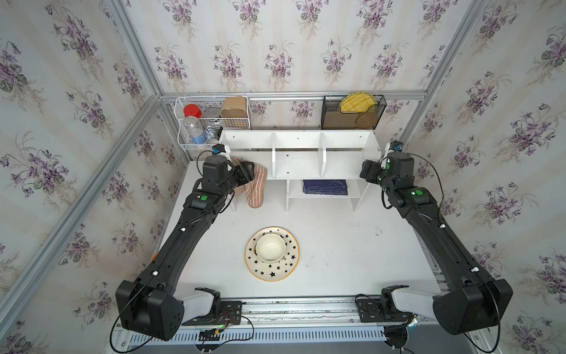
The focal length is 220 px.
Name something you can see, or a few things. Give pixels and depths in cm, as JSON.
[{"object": "yellow woven fan", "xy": [357, 101], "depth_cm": 96.0}, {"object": "white wire basket", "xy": [202, 118], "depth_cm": 93.2}, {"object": "cream ceramic bowl", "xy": [270, 247], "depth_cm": 87.2}, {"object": "star patterned plate", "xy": [282, 269], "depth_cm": 82.4}, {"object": "round woven coaster", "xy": [368, 120], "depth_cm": 98.9}, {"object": "clear plastic bottle", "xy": [196, 134], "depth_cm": 92.4}]
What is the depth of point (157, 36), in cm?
79.7
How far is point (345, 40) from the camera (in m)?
0.835
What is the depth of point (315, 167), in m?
0.858
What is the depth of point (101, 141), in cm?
69.0
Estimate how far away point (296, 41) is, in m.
0.834
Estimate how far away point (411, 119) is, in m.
1.071
